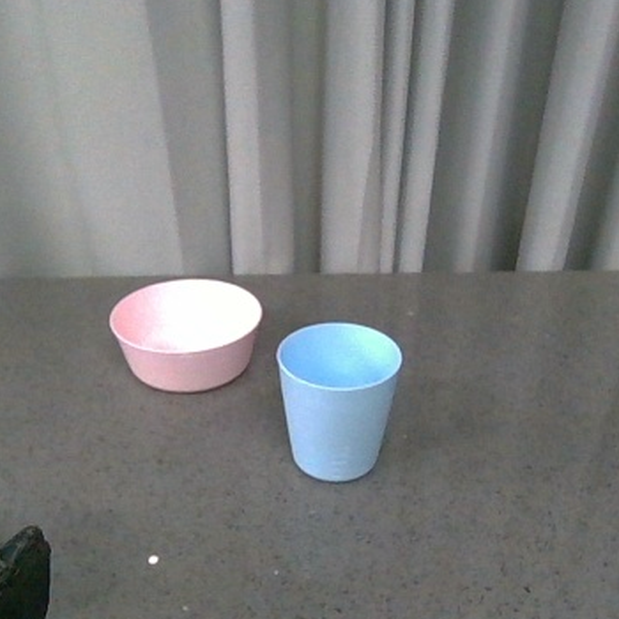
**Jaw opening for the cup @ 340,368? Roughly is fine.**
~0.07 meters.

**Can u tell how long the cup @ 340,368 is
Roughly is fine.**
~0.10 meters.

